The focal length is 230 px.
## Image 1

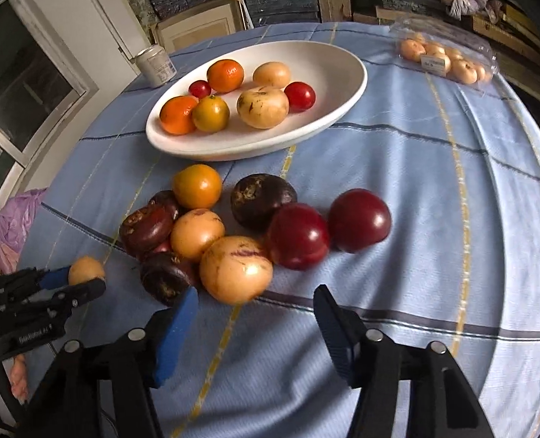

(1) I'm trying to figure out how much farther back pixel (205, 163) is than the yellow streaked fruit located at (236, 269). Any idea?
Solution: 3.7 in
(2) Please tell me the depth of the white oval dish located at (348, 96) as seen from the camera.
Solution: 7.0 in
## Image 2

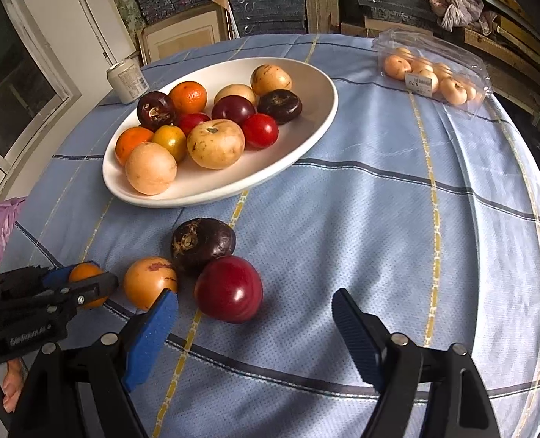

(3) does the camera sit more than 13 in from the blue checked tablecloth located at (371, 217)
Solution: no
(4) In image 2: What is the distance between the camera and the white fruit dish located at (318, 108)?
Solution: 7.8 in
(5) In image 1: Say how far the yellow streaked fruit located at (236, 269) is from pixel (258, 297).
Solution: 1.3 in
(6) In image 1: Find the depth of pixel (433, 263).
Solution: 4.9 in
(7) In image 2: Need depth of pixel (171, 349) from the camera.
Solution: 5.2 in
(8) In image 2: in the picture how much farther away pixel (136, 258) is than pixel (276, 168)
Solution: 1.0 in
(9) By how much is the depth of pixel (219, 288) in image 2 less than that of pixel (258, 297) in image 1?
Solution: 1.2 in
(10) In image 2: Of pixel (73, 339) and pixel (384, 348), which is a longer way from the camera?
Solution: pixel (73, 339)
